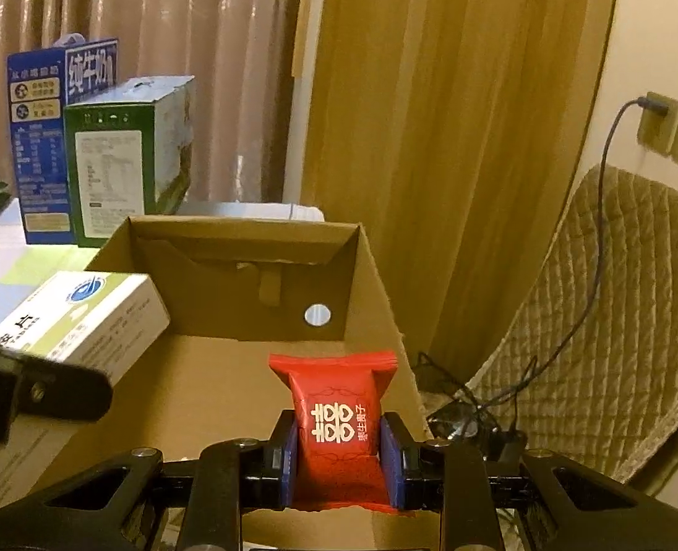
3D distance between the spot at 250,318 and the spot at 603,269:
0.514 metres
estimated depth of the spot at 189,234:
0.389 metres
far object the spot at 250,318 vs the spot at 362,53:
The spot at 362,53
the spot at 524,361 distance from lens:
0.766 metres
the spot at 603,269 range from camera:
0.614 metres
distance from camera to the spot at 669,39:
0.511 metres
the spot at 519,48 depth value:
0.664 metres
